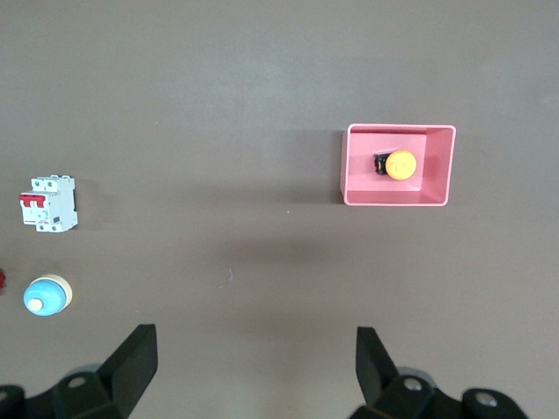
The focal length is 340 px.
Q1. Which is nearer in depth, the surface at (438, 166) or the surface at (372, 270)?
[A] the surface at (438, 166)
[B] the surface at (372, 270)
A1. [A]

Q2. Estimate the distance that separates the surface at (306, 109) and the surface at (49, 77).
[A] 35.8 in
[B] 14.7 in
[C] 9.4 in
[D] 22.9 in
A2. [B]

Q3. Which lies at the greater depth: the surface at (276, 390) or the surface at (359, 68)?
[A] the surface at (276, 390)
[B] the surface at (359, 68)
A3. [A]

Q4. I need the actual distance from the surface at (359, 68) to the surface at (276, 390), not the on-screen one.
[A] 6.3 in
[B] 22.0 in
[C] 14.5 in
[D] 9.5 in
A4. [B]

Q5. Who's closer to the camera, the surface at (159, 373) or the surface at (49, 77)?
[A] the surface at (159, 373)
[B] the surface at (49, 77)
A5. [B]

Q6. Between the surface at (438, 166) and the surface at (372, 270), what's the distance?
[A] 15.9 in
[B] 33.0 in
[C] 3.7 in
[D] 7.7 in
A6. [D]

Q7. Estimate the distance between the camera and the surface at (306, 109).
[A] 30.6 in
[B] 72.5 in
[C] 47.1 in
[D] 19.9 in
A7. [D]

